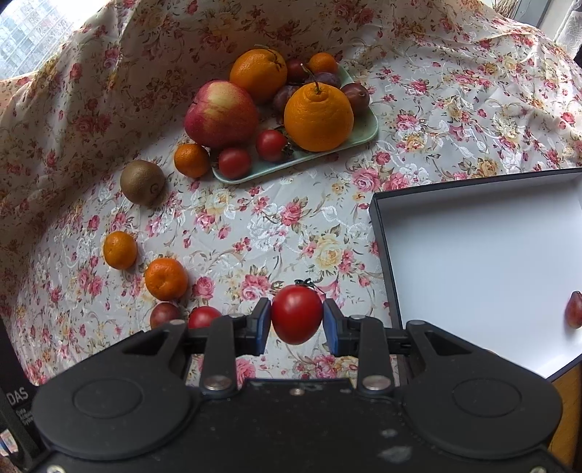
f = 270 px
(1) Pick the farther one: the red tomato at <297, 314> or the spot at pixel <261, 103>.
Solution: The spot at pixel <261, 103>.
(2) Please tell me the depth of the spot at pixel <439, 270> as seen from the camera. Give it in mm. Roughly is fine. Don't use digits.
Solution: Two hundred twenty-seven millimetres.
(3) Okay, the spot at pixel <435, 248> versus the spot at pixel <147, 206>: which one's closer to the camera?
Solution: The spot at pixel <435, 248>.
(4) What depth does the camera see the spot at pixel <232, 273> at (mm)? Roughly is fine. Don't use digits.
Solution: Two hundred fifty-four millimetres.
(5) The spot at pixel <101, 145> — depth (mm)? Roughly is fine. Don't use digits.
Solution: Two hundred ninety-two millimetres.
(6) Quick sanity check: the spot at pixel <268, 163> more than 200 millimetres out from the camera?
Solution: Yes.
